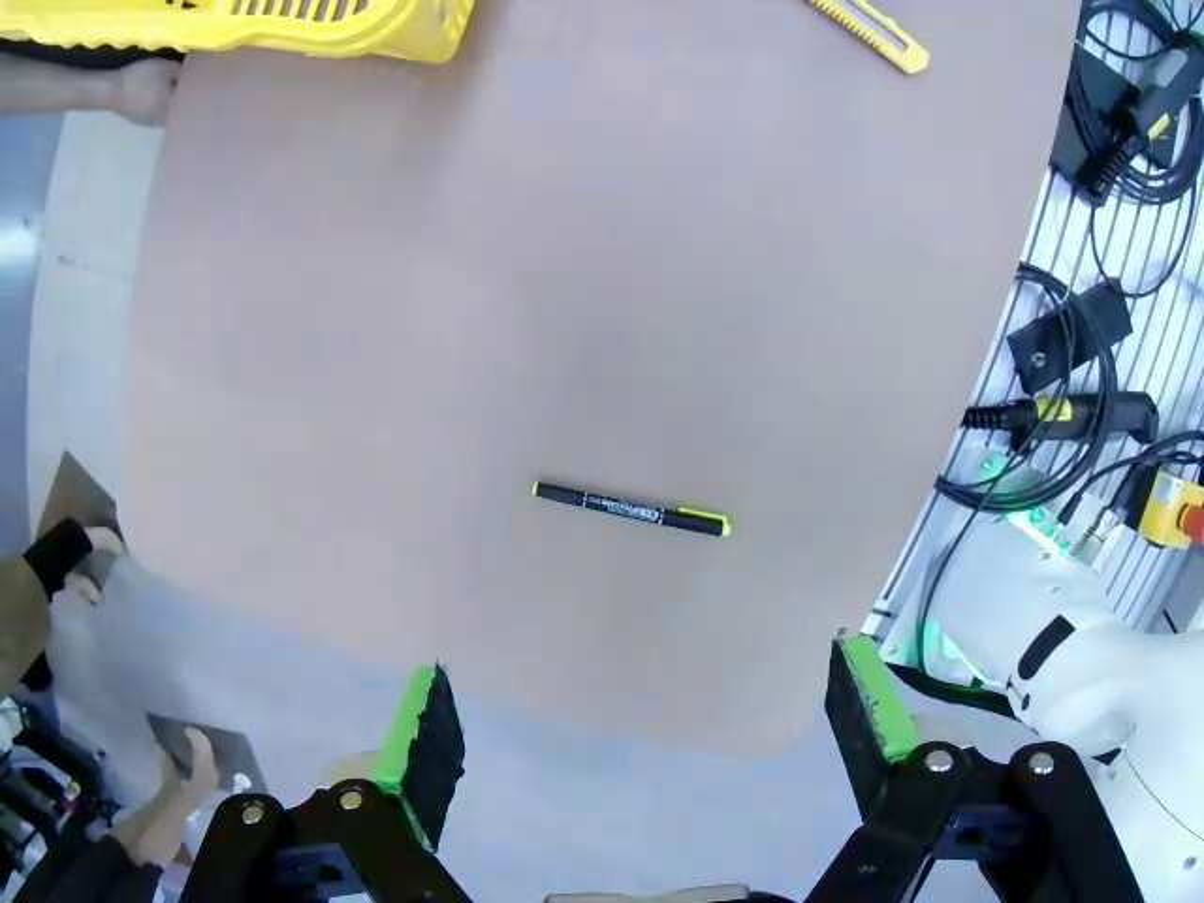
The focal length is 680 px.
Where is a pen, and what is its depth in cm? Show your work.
Location: (631, 510)
Opposite edges: (530, 491), (730, 527)
Size in the image = sqrt((730 - 530)^2 + (527 - 491)^2) = 203 px
Physical size ≈ 13.5 cm
Depth = focal length * physical size / size in the image = 680 * 13.5 / 203 = 45.2 cm
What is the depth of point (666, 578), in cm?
46.9
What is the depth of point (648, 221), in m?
0.39
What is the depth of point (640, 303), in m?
0.41
